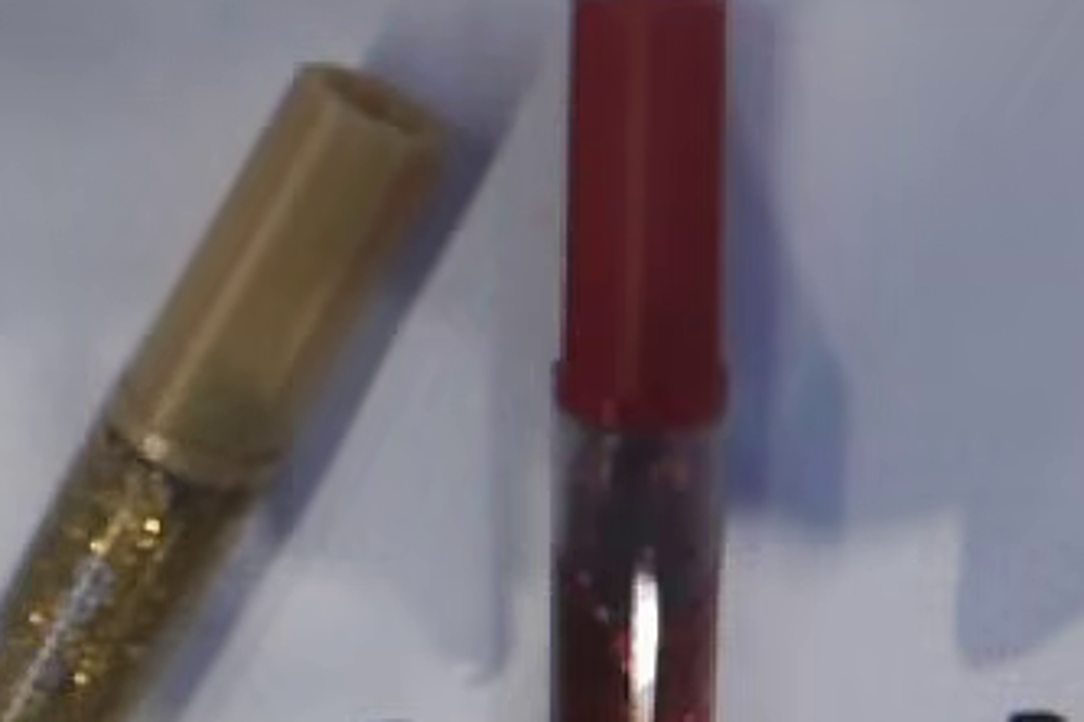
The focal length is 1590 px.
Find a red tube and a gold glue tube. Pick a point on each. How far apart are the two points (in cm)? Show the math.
Red tube: at (639, 369), depth ≈ 12.0 cm
Gold glue tube: at (200, 417), depth ≈ 12.3 cm
Offset in the image plane ≈ 3.4 cm
Depth offset = 12.3 - 12.0 = 0.3 cm
Straight-line distance = sqrt(offset in the image plane^2 + depth offset^2) = sqrt(3.4^2 + 0.3^2) = 3.4 cm
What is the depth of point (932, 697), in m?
0.14
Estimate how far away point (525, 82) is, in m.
0.12
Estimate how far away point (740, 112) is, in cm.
12.6
